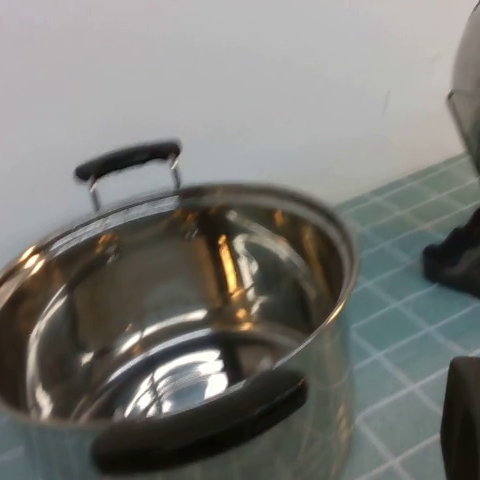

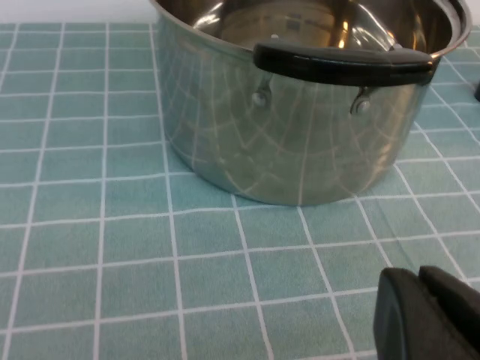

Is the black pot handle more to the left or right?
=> right
